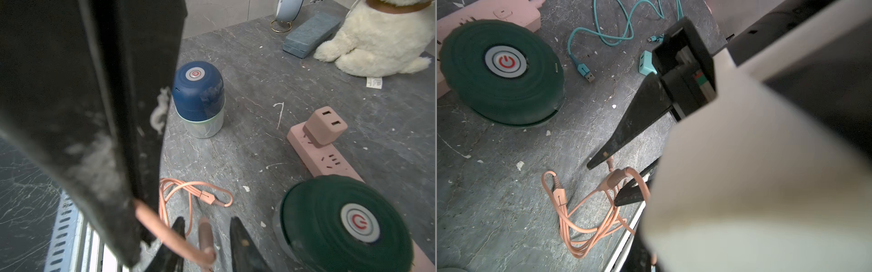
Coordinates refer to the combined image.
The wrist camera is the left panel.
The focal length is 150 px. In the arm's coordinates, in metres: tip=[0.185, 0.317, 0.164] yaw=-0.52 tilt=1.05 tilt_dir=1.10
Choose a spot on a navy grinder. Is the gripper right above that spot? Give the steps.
Navy grinder: pixel (198, 93)
Going straight down, the gripper lands at: (217, 235)
Offset right in the picture ≈ -0.022 m
Offset up in the picture ≈ 0.155 m
Picture right, in the arm's axes = (cos(yaw), sin(yaw)) = (cos(-0.52), sin(-0.52)) = (0.868, -0.497)
Picture up, in the arm's axes = (-sin(yaw), cos(yaw)) = (0.497, 0.868)
Move = offset right · picture right + offset up · picture up = -0.022 · (0.868, -0.497) + 0.155 · (0.497, 0.868) = (0.058, 0.145) m
Goal = tip + move = (0.185, 0.317) + (0.058, 0.145) = (0.243, 0.462) m
Length of the move = √(0.058² + 0.145²) = 0.156 m
Lined up (within 0.02 m)? 0.156 ≥ 0.02, so no
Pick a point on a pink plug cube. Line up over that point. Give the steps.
Pink plug cube: pixel (325, 127)
Going straight down, the gripper lands at: (217, 235)
Offset right in the picture ≈ 0.153 m
Offset up in the picture ≈ 0.117 m
Picture right, in the arm's axes = (cos(yaw), sin(yaw)) = (cos(-0.52), sin(-0.52)) = (0.868, -0.497)
Picture up, in the arm's axes = (-sin(yaw), cos(yaw)) = (0.497, 0.868)
Move = offset right · picture right + offset up · picture up = 0.153 · (0.868, -0.497) + 0.117 · (0.497, 0.868) = (0.191, 0.026) m
Goal = tip + move = (0.185, 0.317) + (0.191, 0.026) = (0.376, 0.343) m
Length of the move = √(0.191² + 0.026²) = 0.193 m
Lined up to begin with (within 0.02 m)? 0.193 ≥ 0.02, so no
